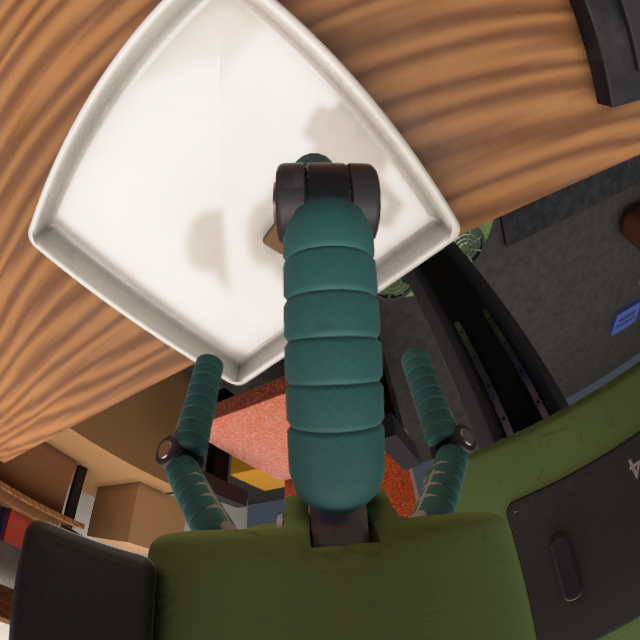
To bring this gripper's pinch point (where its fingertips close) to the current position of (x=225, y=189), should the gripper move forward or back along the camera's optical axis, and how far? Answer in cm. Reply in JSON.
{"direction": "forward", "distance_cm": 4.7}

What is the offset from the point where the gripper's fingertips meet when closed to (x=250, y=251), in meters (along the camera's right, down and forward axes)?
(-0.044, -0.043, 0.076)

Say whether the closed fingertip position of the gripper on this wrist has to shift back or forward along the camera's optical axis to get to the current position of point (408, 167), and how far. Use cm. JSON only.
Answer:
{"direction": "forward", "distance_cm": 3.0}

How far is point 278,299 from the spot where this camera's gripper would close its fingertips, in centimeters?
10.9

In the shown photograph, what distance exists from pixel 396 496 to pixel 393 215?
3.210 feet

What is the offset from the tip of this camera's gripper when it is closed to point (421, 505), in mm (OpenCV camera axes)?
(35, 62, -46)

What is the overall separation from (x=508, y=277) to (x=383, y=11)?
1.292 m

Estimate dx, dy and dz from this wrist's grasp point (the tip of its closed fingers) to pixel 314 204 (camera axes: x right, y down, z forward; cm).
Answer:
(0.2, -1.3, -8.8)

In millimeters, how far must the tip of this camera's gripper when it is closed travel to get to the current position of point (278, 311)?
116

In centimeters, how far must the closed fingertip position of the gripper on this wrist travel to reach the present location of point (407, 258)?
9.9

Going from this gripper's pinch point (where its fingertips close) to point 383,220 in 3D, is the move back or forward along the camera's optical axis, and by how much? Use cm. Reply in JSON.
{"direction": "forward", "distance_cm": 6.7}

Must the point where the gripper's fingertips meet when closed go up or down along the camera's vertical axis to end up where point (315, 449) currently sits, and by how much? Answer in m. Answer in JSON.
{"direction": "down", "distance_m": 0.019}

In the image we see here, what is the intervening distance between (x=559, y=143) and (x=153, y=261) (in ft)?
1.023

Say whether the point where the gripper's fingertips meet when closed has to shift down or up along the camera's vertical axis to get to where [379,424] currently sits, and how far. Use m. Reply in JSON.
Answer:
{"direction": "down", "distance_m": 0.018}

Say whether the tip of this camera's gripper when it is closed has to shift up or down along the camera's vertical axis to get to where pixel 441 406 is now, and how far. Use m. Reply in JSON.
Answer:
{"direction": "down", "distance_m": 0.039}

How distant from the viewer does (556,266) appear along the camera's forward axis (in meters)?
1.130

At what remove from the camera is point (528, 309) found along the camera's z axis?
1.288 meters

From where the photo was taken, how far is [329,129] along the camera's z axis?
158mm

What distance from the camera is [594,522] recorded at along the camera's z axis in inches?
5.00

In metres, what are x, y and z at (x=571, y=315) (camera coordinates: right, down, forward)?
(1.363, -0.024, 1.340)
